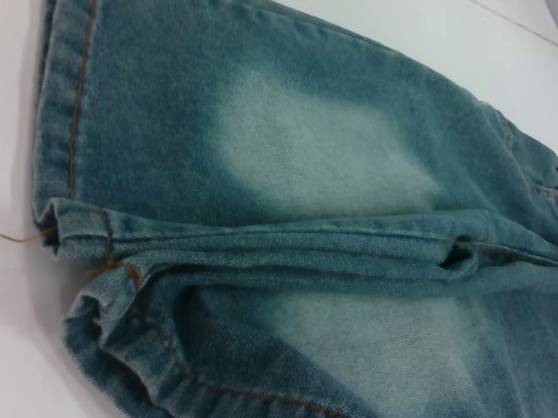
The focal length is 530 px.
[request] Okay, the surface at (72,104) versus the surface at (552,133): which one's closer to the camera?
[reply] the surface at (72,104)
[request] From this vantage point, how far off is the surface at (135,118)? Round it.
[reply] roughly 23 cm
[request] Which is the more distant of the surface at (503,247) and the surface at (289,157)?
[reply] the surface at (503,247)
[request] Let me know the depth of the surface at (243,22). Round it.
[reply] roughly 30 cm
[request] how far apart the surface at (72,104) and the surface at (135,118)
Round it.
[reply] roughly 3 cm
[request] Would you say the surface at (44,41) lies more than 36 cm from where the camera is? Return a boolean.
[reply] false
